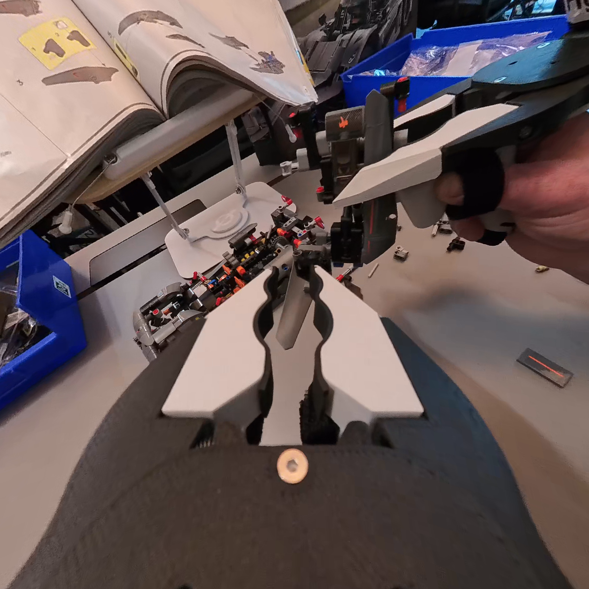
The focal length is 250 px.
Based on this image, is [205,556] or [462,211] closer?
[205,556]

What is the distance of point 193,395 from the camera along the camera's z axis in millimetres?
66

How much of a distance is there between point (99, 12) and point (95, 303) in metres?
0.369

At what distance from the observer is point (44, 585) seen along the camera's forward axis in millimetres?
38

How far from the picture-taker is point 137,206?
1712mm

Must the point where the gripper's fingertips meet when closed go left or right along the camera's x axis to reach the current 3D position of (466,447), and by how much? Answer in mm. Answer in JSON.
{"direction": "right", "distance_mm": 38}

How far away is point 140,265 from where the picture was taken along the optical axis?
0.447 m

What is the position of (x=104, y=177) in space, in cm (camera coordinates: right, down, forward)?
(-20.9, -12.9, 27.2)

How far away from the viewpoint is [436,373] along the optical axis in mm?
72

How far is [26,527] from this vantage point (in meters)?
0.236

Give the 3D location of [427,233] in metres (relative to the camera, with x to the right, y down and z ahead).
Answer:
(0.175, -0.079, 0.324)

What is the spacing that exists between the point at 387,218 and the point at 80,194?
12.29 inches

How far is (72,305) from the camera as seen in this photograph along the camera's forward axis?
1.318ft

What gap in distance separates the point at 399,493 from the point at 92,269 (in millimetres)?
604

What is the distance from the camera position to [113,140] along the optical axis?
0.821ft

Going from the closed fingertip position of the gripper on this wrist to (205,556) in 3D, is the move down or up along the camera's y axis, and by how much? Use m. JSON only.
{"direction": "down", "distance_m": 0.057}

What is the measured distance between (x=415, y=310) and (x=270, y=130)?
438mm

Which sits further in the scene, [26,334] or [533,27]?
[533,27]

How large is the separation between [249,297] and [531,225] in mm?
191

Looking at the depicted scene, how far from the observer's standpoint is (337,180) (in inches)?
6.52

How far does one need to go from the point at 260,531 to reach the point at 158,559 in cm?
1.6

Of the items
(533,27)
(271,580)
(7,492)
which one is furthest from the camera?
(533,27)

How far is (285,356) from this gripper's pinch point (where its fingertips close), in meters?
0.148

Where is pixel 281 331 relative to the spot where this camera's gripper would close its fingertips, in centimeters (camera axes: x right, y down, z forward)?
(-1.0, 4.2, 2.4)

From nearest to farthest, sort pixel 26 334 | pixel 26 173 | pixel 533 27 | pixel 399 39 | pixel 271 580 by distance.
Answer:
1. pixel 271 580
2. pixel 26 173
3. pixel 26 334
4. pixel 533 27
5. pixel 399 39

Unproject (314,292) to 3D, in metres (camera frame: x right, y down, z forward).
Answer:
(0.010, -0.001, 0.120)
